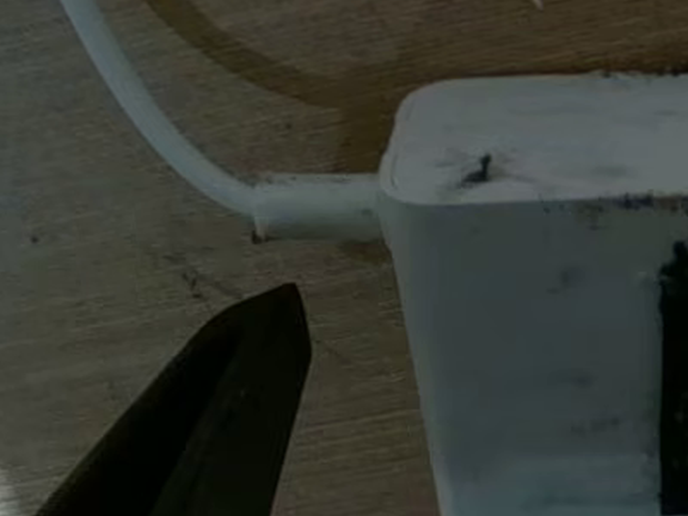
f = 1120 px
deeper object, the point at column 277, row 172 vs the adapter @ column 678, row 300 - the point at column 277, row 172
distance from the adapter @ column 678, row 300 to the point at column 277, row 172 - 57 millimetres
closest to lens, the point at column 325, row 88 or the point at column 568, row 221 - the point at column 568, row 221
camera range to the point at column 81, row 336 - 158 millimetres
